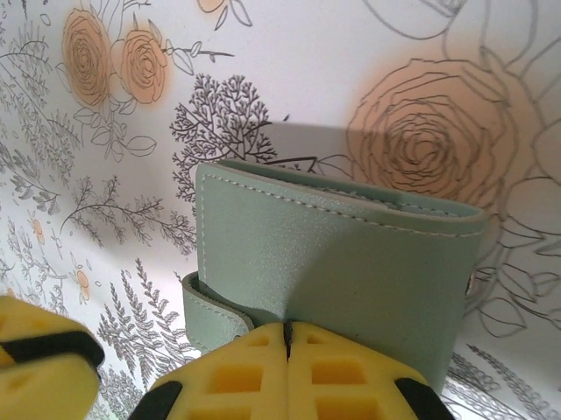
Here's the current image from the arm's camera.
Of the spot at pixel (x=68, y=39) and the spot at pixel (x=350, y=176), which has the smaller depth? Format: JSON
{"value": "spot at pixel (x=350, y=176)"}

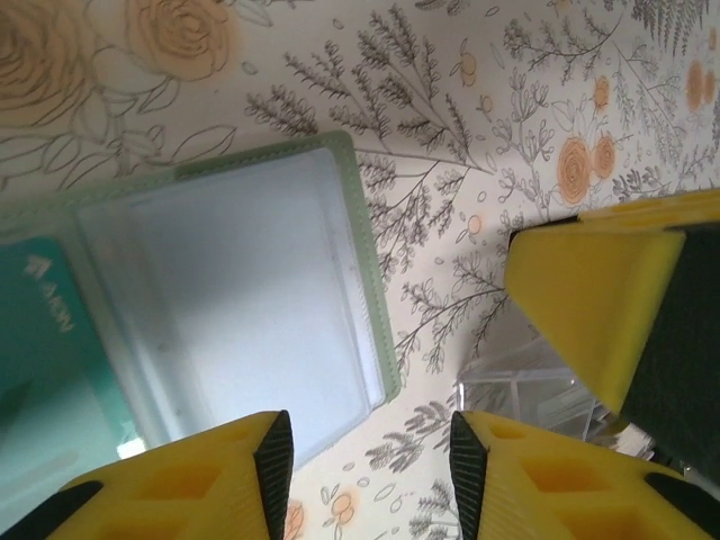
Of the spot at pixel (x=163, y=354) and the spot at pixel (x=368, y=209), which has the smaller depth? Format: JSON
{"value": "spot at pixel (x=163, y=354)"}

